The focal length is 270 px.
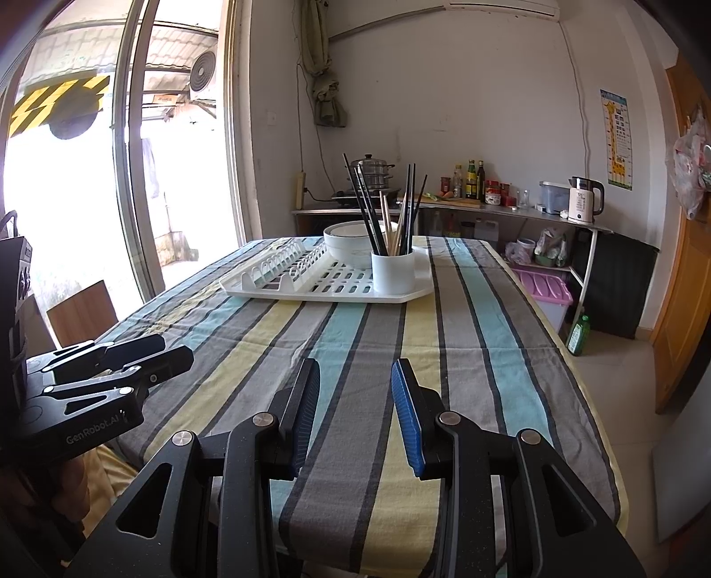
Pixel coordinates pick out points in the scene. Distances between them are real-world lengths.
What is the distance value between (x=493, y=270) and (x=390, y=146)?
149.3 centimetres

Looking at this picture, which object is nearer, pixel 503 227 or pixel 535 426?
pixel 535 426

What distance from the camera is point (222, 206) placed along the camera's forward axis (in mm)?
1401

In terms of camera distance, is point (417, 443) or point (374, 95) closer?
point (417, 443)

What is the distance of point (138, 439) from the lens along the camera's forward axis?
0.18 m

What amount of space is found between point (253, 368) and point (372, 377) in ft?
0.44

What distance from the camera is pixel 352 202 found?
1.48 meters

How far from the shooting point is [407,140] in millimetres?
1582

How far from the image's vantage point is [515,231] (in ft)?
4.95

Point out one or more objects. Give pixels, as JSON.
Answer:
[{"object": "glass door", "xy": [120, 178]}]

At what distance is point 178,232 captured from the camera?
2923 millimetres

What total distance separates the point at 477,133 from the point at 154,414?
1918 mm

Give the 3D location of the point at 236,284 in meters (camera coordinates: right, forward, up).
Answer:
(-0.222, 0.488, 0.026)

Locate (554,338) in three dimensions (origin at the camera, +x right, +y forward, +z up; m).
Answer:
(0.268, 0.290, -0.053)

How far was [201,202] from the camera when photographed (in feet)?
8.34

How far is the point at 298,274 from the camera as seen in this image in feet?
1.69

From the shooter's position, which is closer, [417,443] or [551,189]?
[417,443]

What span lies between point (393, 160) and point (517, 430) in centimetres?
182.8
